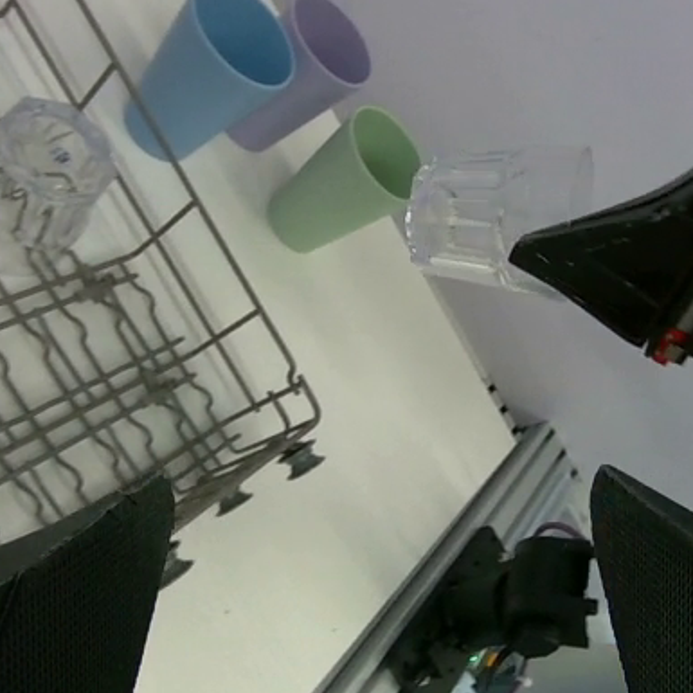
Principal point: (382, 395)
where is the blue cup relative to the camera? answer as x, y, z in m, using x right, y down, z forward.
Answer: (-0.115, -0.225, 0.470)
